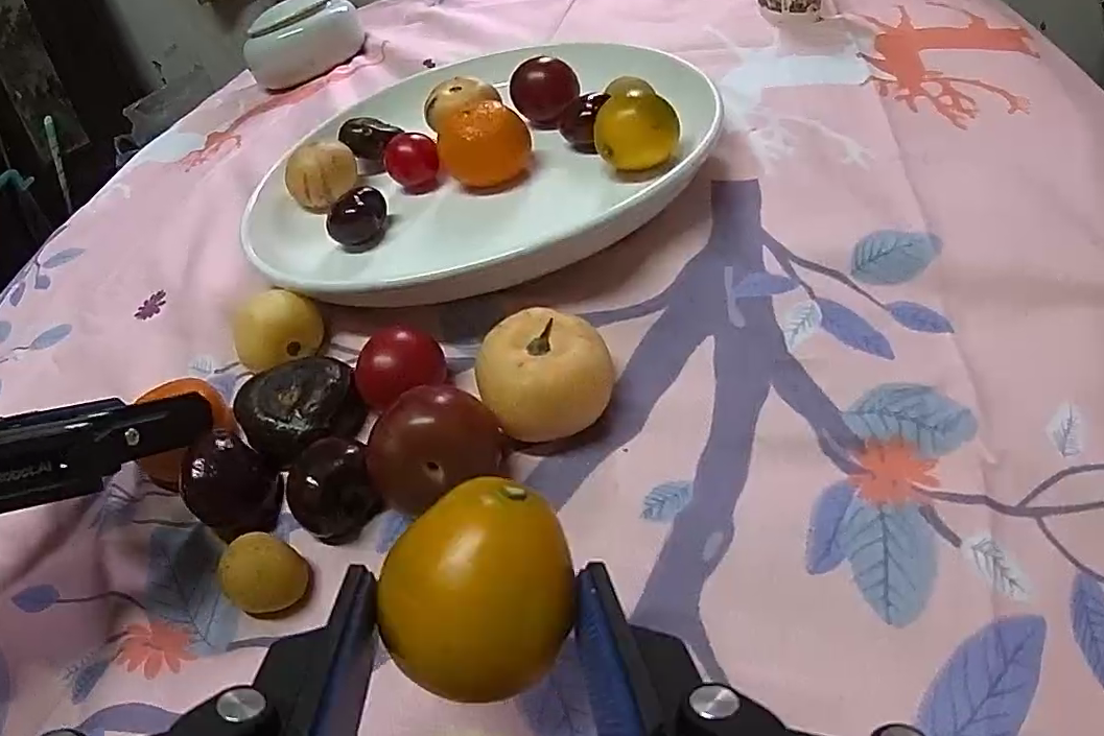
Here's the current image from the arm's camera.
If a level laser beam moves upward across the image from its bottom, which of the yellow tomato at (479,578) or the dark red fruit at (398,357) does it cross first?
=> the yellow tomato
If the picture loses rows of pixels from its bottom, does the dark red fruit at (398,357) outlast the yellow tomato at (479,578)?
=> yes
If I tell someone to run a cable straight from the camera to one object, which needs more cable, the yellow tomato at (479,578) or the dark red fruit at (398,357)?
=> the dark red fruit
